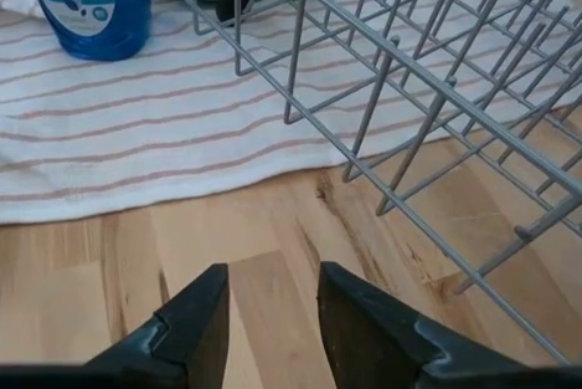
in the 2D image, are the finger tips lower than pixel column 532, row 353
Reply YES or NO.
NO

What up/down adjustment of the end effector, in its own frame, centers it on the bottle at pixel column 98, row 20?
up by 9.1 cm

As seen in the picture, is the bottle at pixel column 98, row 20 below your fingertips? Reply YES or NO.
NO

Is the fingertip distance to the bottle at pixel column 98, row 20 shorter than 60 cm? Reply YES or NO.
YES

